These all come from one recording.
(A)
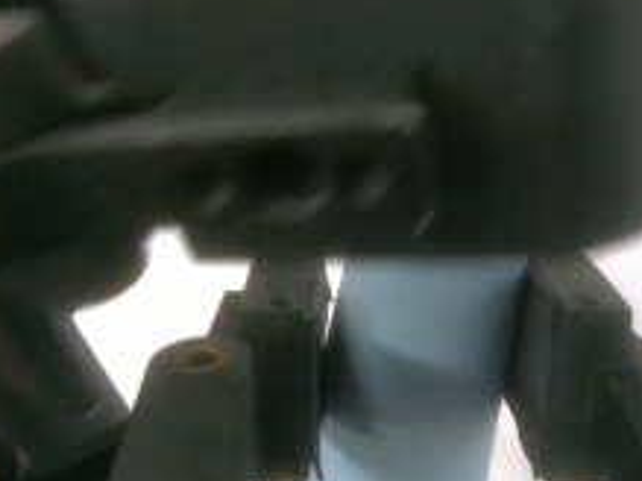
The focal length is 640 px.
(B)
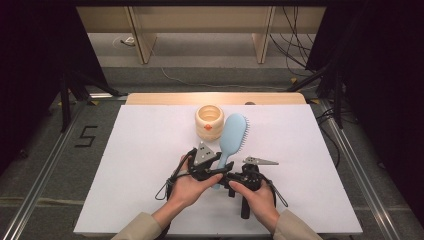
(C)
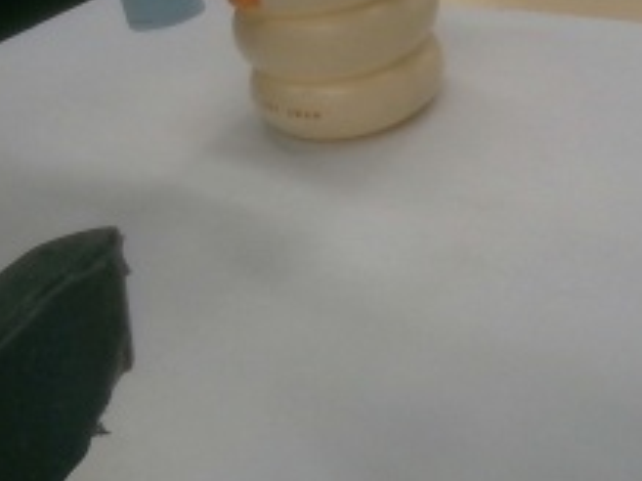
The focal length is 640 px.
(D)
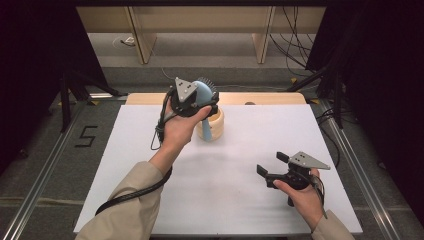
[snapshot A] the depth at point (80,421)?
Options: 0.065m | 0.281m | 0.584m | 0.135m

0.135m

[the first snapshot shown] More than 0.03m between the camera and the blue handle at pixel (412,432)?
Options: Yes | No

Yes

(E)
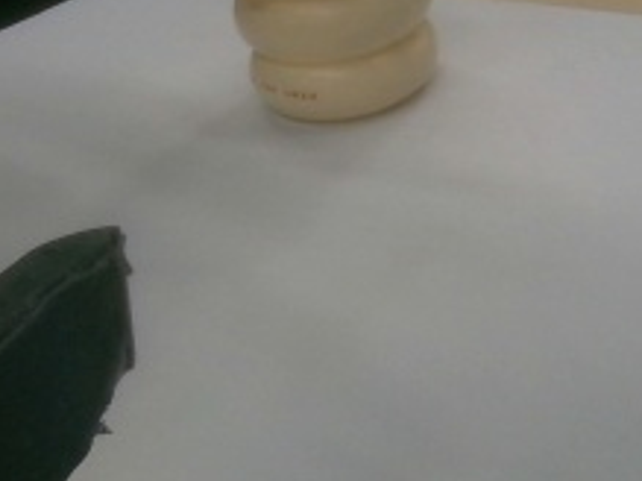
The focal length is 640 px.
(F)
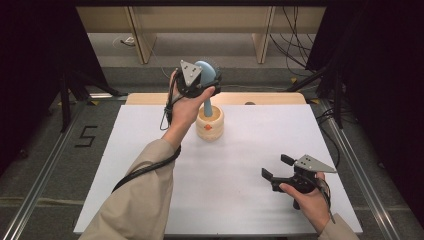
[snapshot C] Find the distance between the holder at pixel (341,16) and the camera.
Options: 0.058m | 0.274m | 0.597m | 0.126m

0.274m

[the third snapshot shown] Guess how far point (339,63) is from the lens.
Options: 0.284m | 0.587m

0.284m

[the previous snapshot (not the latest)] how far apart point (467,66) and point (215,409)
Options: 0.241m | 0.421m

0.241m

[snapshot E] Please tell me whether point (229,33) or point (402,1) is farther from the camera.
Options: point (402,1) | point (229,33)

point (229,33)

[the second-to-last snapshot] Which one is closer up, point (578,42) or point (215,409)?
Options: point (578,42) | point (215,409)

point (215,409)

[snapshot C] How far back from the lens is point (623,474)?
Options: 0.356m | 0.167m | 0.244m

0.167m

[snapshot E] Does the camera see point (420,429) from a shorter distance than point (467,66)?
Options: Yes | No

Yes

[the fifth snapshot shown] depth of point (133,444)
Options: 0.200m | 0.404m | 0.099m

0.200m

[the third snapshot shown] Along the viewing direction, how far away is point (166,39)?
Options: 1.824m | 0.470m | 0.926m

0.470m

